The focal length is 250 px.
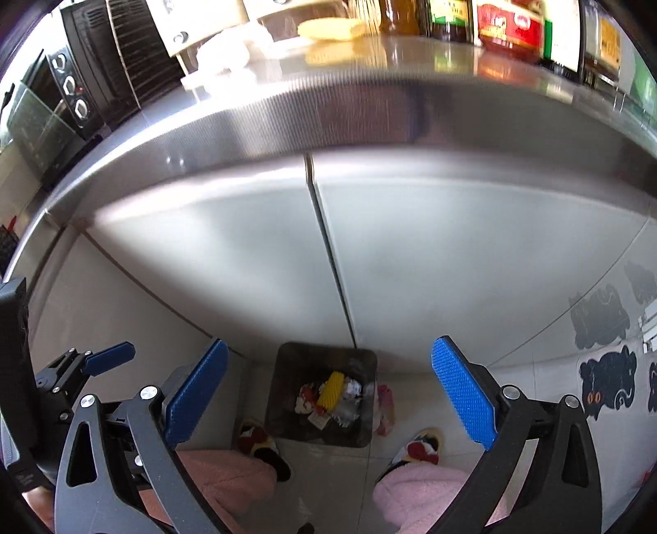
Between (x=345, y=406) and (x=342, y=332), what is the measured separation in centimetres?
26.7

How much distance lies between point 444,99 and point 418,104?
0.012 m

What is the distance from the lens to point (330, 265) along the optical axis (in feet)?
0.815

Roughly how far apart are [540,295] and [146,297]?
2.120 feet

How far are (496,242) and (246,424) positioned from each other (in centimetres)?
82.6

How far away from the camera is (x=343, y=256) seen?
23.4cm

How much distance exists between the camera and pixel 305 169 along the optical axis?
0.162 m

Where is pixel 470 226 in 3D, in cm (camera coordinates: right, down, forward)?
(11.4, -3.4, 17.6)

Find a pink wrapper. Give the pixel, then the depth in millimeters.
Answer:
(385, 405), 668 millimeters

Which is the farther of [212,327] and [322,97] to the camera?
[212,327]

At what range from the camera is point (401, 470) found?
0.436 metres

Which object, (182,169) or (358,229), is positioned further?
(358,229)

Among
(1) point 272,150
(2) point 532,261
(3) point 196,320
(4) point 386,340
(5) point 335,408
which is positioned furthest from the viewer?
(5) point 335,408

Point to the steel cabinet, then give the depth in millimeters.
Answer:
(246,247), 239 millimeters

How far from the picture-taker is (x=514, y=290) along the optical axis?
9.55 inches

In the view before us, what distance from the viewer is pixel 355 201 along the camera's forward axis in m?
0.175

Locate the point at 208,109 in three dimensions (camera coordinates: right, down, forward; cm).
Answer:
(-5.8, -7.8, 9.5)

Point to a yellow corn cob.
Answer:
[331,388]

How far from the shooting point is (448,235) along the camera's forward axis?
0.619ft

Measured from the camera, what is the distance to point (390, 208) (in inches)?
6.89
